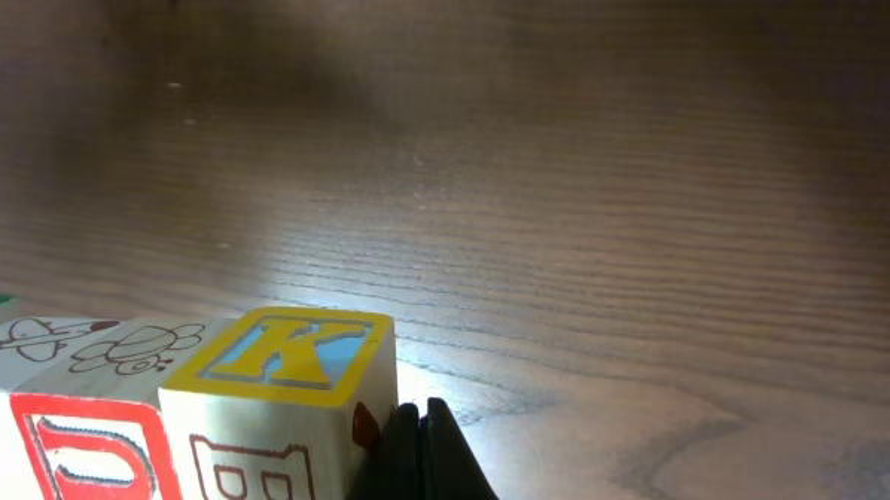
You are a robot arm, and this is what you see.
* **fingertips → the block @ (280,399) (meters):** 0.032
